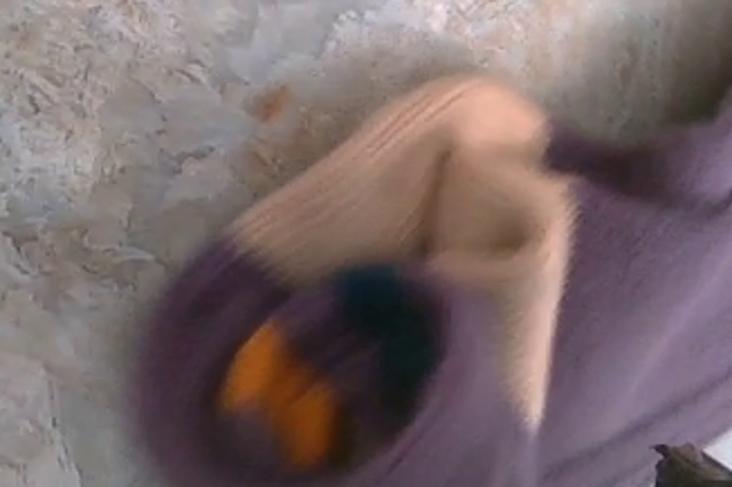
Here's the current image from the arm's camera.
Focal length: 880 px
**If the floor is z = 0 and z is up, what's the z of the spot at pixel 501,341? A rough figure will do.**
22mm

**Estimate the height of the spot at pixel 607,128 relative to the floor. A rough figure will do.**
0mm

